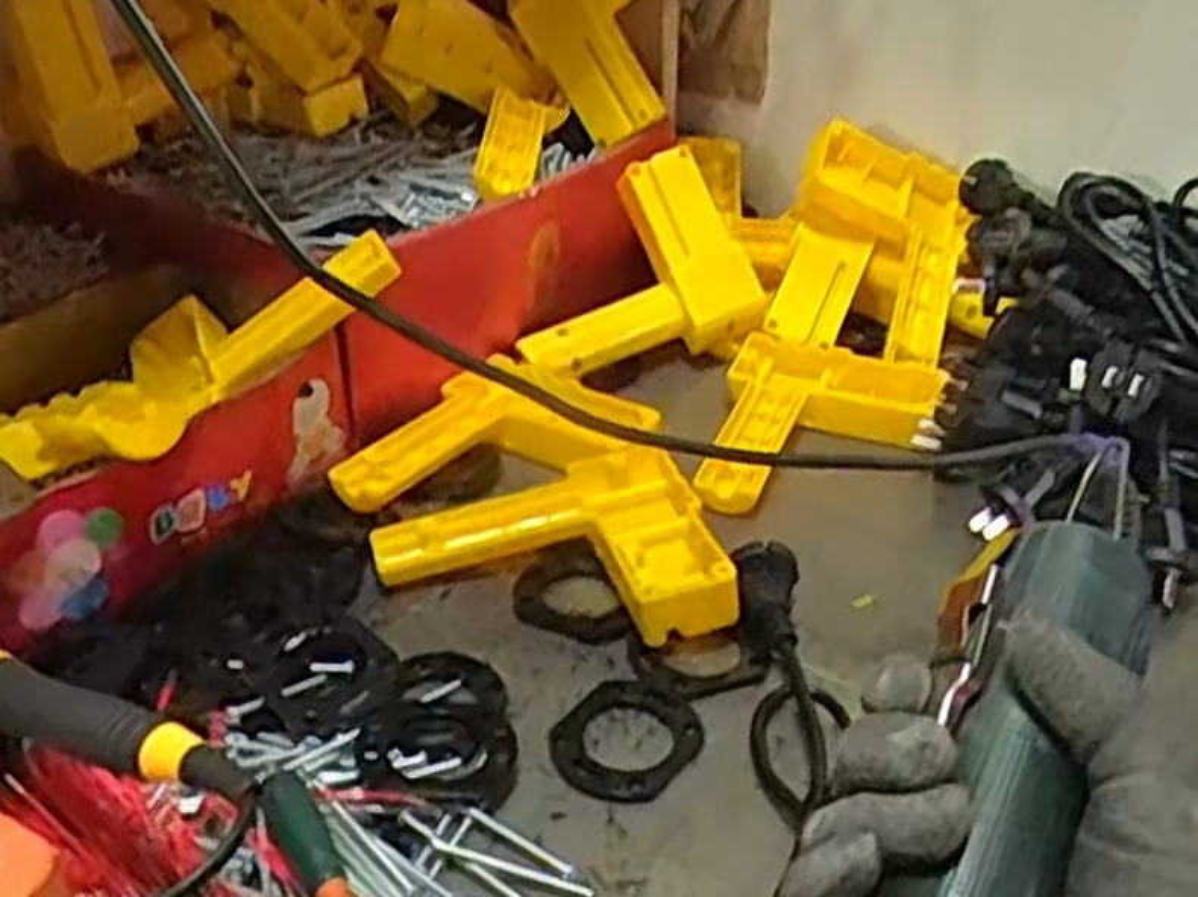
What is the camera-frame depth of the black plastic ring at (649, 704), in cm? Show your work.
Opposite edges: (548, 742), (704, 742)
True size across the line of sight ≈ 5.9 cm
Apparent size = 704 - 548 = 156 px
Focal length ≈ 1200 px
Distance = focal length * true size / apparent size = 1200 * 5.9 / 156 = 45.4 cm
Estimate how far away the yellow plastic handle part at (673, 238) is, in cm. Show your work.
Opposite edges: (515, 346), (733, 230)
True size across the line of sight ≈ 14.4 cm
Apparent size = sqrt((733 - 515)^2 + (346 - 230)^2) = 247 px
Distance = focal length * true size / apparent size = 1200 * 14.4 / 247 = 70.0 cm
